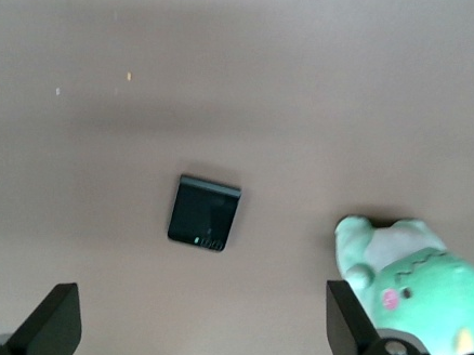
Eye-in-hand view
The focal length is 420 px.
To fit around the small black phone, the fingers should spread 2.8in.
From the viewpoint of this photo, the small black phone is 19.1in away.
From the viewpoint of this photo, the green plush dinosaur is 13.3in away.
